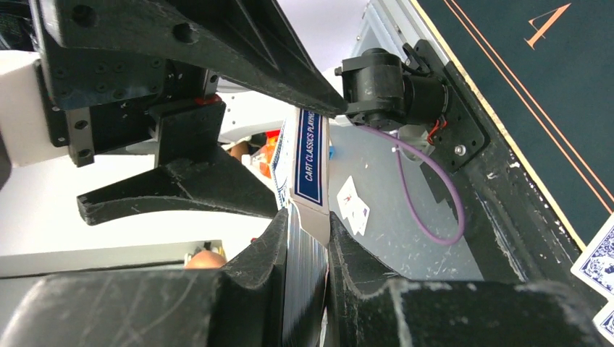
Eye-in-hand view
1. Does reaching the playing card located at 594,265 mean moving the hand left or right?
right
2. Camera distance of the playing card located at 594,265? (in cm) Leave out the unit.
26.6
